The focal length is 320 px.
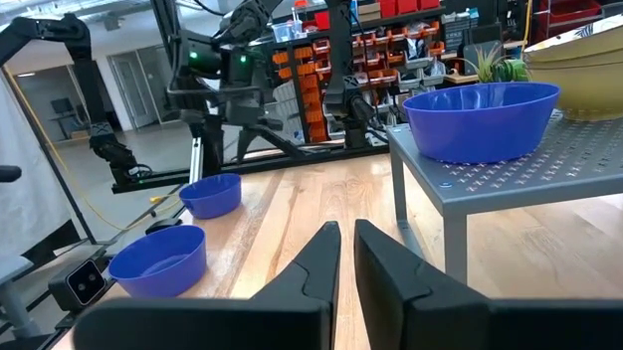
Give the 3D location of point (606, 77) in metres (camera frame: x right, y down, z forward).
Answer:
(0.241, -0.080, 0.260)

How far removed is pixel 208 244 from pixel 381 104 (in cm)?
213.9

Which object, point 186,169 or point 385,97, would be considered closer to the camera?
point 186,169

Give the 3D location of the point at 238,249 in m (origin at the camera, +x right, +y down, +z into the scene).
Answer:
(-0.108, 0.110, 0.475)

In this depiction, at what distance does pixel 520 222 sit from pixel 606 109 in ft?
0.529

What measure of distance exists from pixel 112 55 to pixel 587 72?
4839mm

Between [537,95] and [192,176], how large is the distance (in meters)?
0.656

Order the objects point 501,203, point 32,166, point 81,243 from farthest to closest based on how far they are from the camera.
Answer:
point 81,243 > point 32,166 > point 501,203

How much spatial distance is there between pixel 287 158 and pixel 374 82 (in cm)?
169.7

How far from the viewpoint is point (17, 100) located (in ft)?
6.116

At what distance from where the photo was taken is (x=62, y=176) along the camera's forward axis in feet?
6.748

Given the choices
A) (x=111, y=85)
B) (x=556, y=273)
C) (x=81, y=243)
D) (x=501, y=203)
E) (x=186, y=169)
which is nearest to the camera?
(x=501, y=203)

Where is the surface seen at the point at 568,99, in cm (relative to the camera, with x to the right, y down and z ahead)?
(23.6, -6.9, 29.2)

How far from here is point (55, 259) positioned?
1.946 m

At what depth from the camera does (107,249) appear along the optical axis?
2170mm

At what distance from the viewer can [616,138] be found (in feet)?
0.809

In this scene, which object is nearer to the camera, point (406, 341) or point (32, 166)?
point (406, 341)

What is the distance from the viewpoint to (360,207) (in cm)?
51.8

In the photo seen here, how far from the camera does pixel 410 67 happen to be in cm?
218.7

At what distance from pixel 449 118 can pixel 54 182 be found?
2.485 meters

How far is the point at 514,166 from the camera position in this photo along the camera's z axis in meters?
0.235

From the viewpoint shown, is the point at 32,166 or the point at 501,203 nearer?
the point at 501,203

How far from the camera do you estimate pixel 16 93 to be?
1.865 m
